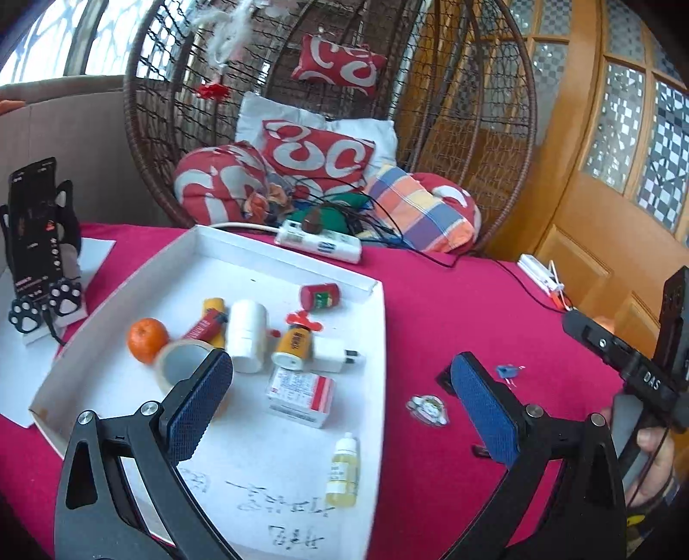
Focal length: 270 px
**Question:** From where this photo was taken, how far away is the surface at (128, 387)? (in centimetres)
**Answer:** About 15.9 centimetres

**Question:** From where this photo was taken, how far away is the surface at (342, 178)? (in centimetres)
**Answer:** About 79.8 centimetres

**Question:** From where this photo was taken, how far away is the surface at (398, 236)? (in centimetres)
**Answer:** About 60.5 centimetres

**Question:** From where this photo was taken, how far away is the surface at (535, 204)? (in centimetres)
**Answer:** About 62.8 centimetres

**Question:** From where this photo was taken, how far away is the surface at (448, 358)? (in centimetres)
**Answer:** About 30.5 centimetres

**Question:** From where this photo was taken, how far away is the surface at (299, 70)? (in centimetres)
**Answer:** About 70.4 centimetres

